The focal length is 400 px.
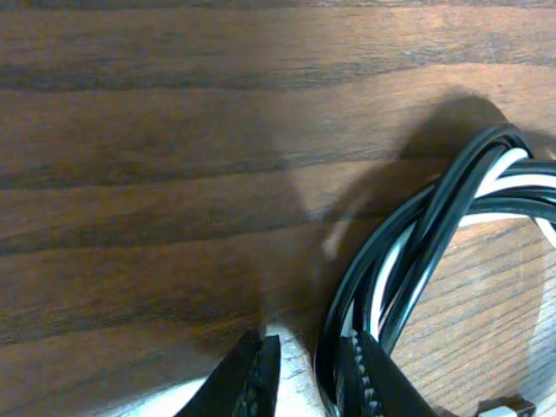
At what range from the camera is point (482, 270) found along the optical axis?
0.121 metres

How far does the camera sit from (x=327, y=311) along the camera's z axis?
101mm

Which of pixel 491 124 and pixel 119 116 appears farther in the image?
pixel 491 124

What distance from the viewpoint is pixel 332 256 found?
101 mm

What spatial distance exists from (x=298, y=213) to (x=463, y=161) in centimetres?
4.3

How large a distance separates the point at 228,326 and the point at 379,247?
0.136 ft

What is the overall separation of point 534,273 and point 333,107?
0.095 metres

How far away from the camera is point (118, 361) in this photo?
3.44 inches

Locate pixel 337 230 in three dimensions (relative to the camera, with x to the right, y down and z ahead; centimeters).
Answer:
(1.5, 0.6, 10.0)

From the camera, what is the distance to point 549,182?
102 millimetres

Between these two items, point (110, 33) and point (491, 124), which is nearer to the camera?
point (110, 33)

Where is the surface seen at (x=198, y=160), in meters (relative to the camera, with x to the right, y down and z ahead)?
(-0.017, -0.010, 0.086)

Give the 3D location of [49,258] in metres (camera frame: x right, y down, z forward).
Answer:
(-0.044, 0.010, 0.080)

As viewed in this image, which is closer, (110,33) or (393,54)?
(110,33)

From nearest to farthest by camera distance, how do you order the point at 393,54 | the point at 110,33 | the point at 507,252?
1. the point at 110,33
2. the point at 393,54
3. the point at 507,252

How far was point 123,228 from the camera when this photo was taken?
83mm

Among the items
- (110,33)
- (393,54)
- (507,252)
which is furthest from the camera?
(507,252)

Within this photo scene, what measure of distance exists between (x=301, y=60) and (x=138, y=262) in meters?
0.056

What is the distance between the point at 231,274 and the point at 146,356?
0.025 m

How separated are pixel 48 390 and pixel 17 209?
0.123 ft

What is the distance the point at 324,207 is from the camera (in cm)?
9.8

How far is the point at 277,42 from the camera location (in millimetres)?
87

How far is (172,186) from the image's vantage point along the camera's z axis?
0.085m
